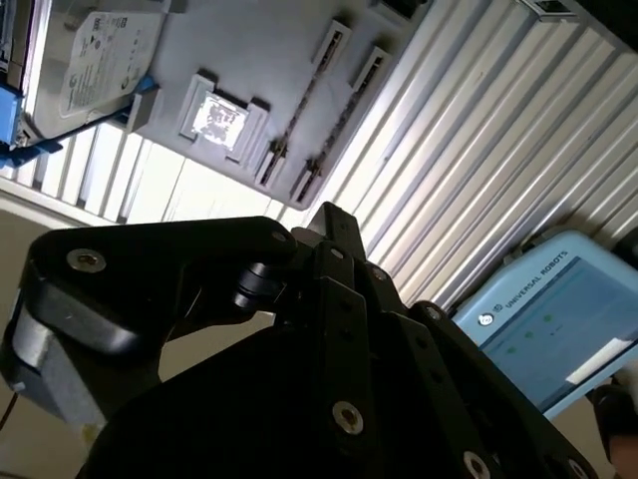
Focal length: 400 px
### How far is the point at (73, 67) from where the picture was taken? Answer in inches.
The depth is 8.2 in.

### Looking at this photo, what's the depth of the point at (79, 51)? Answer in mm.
I'd say 206 mm.

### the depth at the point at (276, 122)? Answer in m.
Roughly 0.336 m from the viewpoint.

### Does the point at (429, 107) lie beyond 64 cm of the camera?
No.

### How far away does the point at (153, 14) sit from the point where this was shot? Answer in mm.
Somewhere near 270 mm.

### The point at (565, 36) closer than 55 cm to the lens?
Yes.

